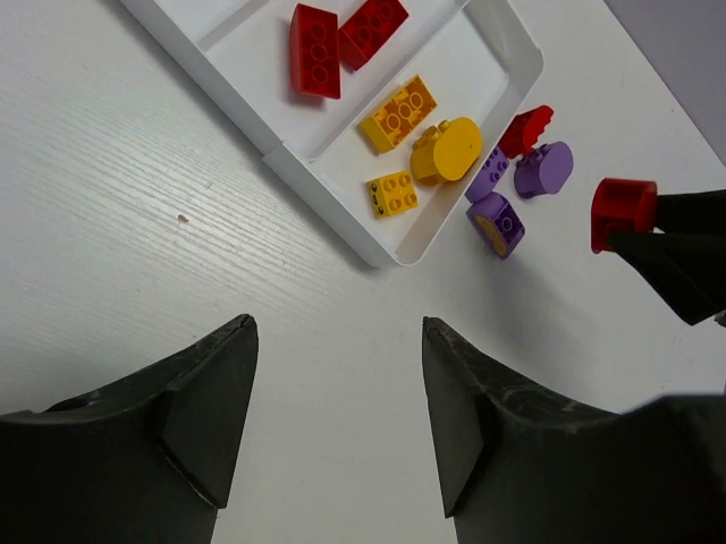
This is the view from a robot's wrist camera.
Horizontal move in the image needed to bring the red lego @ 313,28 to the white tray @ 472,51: right.
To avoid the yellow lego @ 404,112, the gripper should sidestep left.
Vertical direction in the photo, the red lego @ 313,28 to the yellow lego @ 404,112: down.
